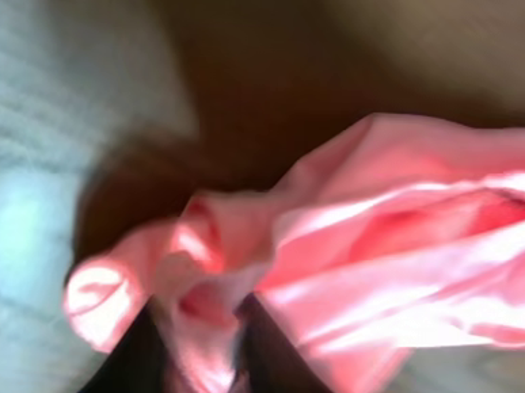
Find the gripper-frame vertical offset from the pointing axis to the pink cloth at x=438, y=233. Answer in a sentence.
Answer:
The up/down move of the end effector in its own frame that lines it up with the pink cloth at x=438, y=233 is 47 millimetres down.
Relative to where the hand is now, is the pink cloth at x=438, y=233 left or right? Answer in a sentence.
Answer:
With the gripper as reference, the pink cloth at x=438, y=233 sits to the right.
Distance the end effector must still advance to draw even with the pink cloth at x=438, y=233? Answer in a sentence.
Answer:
The along-axis distance from the fingertips to the pink cloth at x=438, y=233 works out to 94 millimetres.
